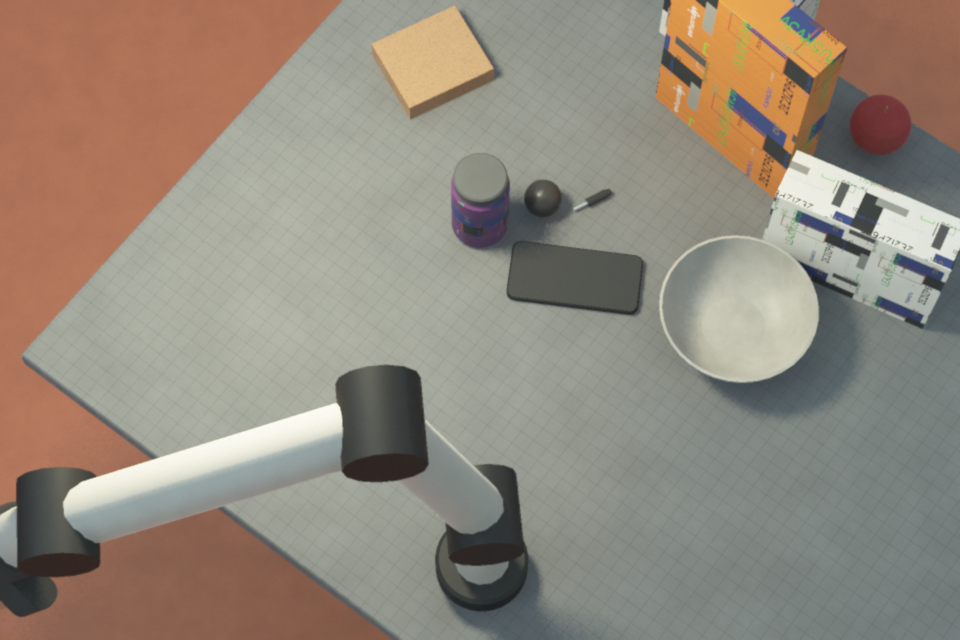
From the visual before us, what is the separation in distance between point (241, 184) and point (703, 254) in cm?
53.0

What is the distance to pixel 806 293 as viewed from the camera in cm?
239.8

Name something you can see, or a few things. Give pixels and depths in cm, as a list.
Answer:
- phone (574, 277): 244.3 cm

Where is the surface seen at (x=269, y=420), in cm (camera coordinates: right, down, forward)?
(-22.9, 10.9, 238.4)

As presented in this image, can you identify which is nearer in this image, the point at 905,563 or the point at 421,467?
the point at 421,467

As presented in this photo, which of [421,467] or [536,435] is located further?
[536,435]

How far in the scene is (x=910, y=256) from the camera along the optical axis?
2.297 meters

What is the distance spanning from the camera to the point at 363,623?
3.137 meters

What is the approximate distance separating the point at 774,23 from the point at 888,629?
2.109 ft

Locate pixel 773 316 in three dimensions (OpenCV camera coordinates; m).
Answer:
(0.325, -0.004, 2.429)

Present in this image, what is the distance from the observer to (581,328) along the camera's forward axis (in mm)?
2428

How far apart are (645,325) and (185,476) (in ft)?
2.260

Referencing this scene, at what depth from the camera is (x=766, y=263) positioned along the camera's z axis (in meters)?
2.425

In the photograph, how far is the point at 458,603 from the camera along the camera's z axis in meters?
2.293

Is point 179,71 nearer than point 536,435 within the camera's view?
No

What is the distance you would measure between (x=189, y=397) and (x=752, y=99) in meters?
0.691

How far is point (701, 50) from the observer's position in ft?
7.779

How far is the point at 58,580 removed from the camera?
10.363 feet
